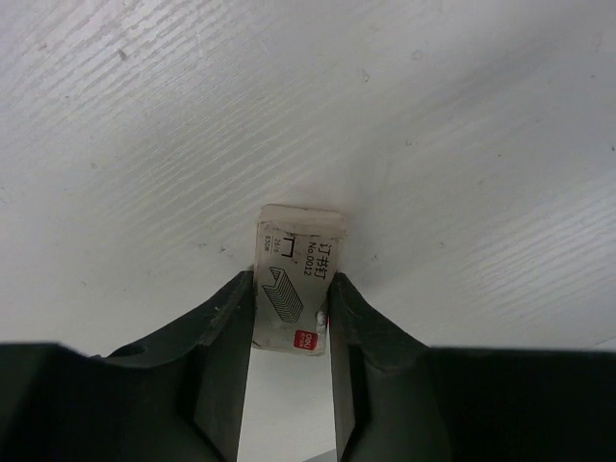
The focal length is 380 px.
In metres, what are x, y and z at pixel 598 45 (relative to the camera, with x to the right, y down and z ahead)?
(0.089, -0.058, 0.112)

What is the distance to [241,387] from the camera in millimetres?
119

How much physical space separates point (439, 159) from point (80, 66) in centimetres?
11.9

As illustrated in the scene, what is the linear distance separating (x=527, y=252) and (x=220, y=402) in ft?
0.396

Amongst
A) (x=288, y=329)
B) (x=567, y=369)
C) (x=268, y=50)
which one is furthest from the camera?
(x=288, y=329)

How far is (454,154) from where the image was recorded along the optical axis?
0.414ft

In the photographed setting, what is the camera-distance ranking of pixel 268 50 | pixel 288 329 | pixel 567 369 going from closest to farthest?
pixel 567 369 < pixel 268 50 < pixel 288 329

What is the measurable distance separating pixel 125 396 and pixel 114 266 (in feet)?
0.355

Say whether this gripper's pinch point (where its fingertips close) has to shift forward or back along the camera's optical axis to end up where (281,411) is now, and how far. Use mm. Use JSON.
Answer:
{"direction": "forward", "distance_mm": 26}

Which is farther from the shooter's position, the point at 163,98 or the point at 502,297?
the point at 502,297

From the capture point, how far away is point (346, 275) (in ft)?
0.471

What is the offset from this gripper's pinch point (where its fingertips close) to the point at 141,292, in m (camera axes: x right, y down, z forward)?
(-0.060, 0.005, 0.000)

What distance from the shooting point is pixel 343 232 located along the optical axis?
12.7 centimetres

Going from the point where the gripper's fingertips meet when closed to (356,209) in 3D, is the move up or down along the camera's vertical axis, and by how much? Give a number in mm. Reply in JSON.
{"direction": "up", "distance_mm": 27}

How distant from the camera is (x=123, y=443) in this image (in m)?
0.052

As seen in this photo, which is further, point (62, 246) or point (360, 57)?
point (62, 246)

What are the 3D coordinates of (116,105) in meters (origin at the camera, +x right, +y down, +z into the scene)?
(-0.061, -0.043, 0.121)

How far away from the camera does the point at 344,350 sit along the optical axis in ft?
0.287

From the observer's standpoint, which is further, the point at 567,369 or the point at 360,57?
the point at 360,57

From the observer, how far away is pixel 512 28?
111mm

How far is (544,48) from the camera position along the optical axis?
0.113 metres

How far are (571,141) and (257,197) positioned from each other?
0.352 feet

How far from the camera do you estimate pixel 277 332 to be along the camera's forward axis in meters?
0.139

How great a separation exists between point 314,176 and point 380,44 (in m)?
0.045

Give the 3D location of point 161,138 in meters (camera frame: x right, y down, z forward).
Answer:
(-0.048, -0.033, 0.125)

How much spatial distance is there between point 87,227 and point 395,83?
12.0cm

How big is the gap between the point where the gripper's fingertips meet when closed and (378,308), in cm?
3.7
